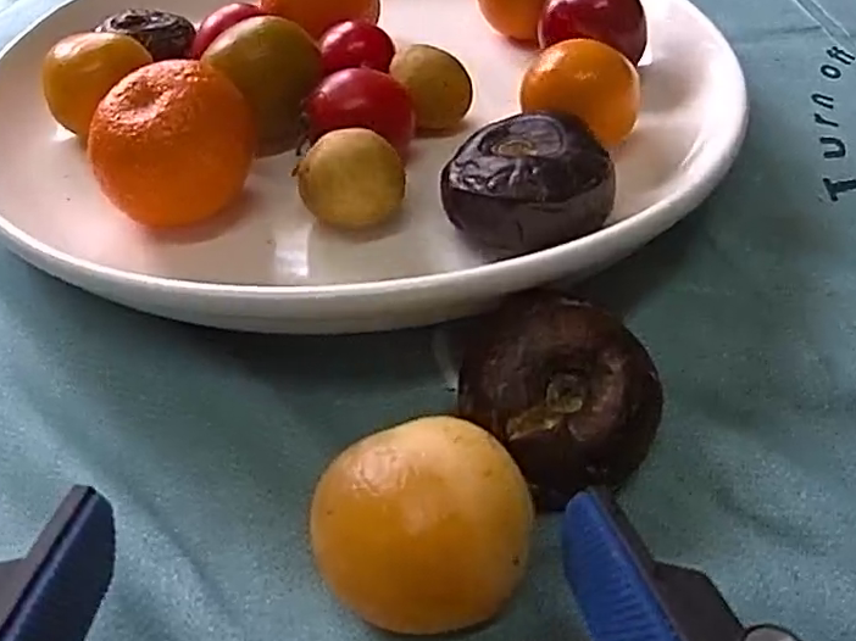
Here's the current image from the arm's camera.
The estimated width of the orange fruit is 1.5 inches.
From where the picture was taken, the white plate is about 5.7 inches away.
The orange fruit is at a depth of 4.5 inches.
